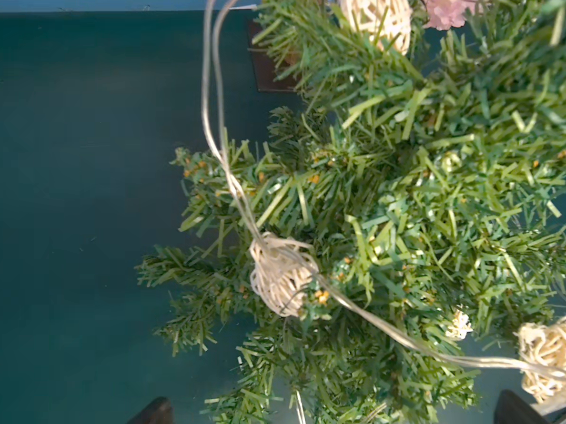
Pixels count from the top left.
> How far off is the spot at 272,183 from whoever took this picture? Roughly is fine. Answer in a sentence.
The picture puts the spot at 272,183 at a depth of 13 centimeters.
> Report the depth value at the spot at 491,251. Roughly is fine. Answer in a sentence.
The distance from the camera to the spot at 491,251 is 13 centimeters.
> How far is the spot at 554,320 from where the picture was taken? Roughly is fine. Answer in a sentence.
In this image, the depth of the spot at 554,320 is roughly 13 centimeters.
> In terms of distance from the camera, does the spot at 229,83 exceed the spot at 439,263? Return a boolean.
True
> Is the gap between the camera and the spot at 287,270 smaller than 30 centimeters? Return a boolean.
True
> What is the depth value of the spot at 376,15? Roughly is fine. Answer in a sentence.
The picture puts the spot at 376,15 at a depth of 11 centimeters.
